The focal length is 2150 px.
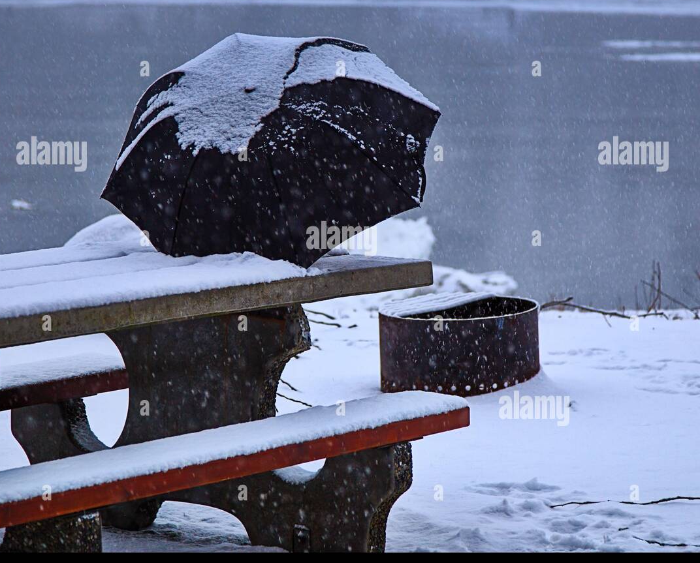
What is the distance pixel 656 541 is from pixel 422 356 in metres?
4.40

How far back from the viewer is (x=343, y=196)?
6.78 metres

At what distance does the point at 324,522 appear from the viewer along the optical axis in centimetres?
720

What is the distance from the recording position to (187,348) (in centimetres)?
786

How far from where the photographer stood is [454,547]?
7.39 meters

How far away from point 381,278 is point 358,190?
18.9 inches

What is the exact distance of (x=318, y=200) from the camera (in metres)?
6.73

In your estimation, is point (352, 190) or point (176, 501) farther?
point (176, 501)

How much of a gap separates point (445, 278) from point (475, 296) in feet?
52.2

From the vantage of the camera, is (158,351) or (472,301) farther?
(472,301)

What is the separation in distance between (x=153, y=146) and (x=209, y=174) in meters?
0.45

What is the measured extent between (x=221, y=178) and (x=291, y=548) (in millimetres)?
1366

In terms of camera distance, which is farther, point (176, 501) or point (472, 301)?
point (472, 301)

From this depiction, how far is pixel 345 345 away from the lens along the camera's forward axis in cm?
1521

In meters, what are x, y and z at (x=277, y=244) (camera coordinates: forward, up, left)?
(6.84, 0.12, 0.23)

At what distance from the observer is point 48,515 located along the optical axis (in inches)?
209

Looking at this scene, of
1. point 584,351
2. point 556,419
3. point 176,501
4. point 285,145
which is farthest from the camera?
point 584,351

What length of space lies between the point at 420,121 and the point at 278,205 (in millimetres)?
730

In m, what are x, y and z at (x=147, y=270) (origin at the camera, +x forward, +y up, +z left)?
(6.83, 0.04, 0.64)

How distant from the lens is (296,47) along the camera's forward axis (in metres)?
7.25

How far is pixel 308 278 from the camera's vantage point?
6.83 metres

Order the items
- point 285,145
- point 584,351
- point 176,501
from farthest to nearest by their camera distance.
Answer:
1. point 584,351
2. point 176,501
3. point 285,145

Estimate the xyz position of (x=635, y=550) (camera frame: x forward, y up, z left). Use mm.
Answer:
(7118, -891, -944)
